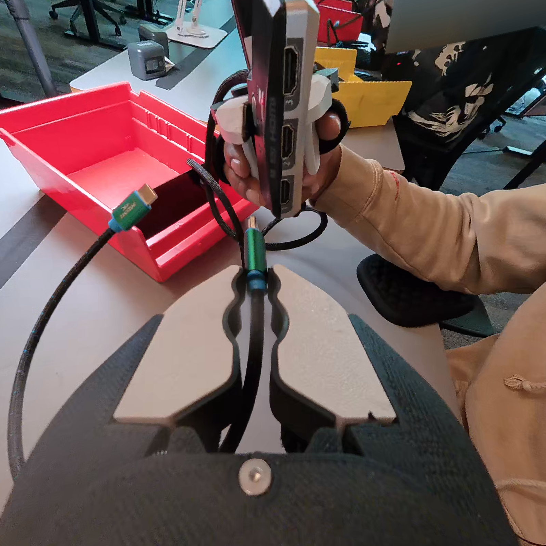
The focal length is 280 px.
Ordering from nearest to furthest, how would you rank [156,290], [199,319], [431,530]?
[431,530], [199,319], [156,290]

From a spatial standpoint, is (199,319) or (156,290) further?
(156,290)

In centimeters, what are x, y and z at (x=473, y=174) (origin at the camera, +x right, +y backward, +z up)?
(159.6, -239.1, 77.2)

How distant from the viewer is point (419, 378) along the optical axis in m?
0.074

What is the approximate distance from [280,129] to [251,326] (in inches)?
3.48

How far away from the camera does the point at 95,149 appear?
1.501 ft

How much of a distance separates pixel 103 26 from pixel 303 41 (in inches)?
157.40

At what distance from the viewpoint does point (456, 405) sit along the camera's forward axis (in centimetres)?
33.5

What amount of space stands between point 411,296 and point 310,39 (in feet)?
1.208

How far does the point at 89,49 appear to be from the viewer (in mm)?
2458

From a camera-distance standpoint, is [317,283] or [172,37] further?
[172,37]

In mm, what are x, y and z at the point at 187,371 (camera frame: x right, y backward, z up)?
(-23, -71, -27)

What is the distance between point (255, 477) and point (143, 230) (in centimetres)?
37.7

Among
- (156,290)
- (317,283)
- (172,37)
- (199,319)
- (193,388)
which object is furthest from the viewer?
(172,37)

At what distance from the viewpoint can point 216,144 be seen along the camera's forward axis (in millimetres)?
215

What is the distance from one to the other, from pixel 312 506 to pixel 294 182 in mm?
134

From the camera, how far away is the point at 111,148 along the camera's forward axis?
1.577ft

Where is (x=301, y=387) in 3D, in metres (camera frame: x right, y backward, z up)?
(0.007, -0.069, -0.030)

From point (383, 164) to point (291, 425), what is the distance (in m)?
0.677

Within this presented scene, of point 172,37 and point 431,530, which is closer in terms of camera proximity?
point 431,530

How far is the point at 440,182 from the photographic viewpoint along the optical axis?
1.076 metres

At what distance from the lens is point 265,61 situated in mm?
115

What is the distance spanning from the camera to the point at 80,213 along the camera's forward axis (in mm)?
355
